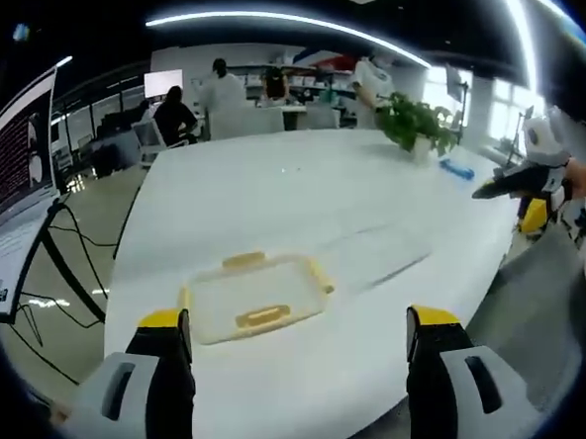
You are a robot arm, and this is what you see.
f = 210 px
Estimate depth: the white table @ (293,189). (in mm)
Roughly 519 mm

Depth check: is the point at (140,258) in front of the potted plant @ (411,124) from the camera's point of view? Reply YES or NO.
YES

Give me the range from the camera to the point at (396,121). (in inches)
Roughly 29.3 in

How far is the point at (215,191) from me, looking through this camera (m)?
Roughly 0.509 m

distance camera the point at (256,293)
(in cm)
Roughly 26.5 cm

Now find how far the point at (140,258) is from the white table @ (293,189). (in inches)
Roughly 15.0 in

